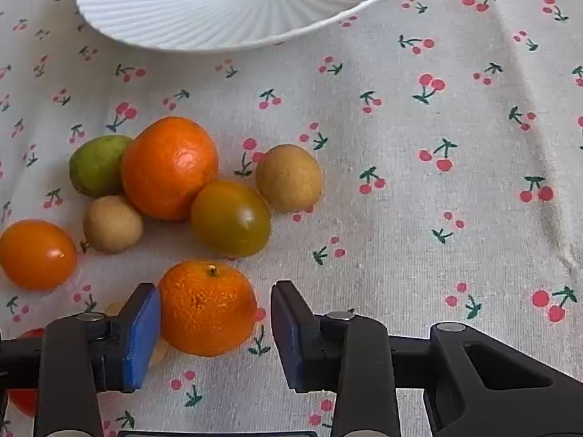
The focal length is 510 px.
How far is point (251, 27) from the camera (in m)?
0.230
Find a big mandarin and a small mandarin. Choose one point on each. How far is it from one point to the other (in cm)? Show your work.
Big mandarin: at (170, 166), depth: about 20.1 cm
Small mandarin: at (208, 305), depth: about 16.7 cm
Difference across the image: about 5.0 cm
Depth difference = 20.1 - 16.7 = 3.4 cm
Distance = sqrt(difference across the image^2 + depth difference^2) = sqrt(5.0^2 + 3.4^2) = 6.0 cm
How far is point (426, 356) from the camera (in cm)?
8.6
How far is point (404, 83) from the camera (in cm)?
22.0
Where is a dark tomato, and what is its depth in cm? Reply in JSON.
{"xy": [230, 217], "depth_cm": 19.1}
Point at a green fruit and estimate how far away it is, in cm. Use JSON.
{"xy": [97, 166], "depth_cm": 22.6}
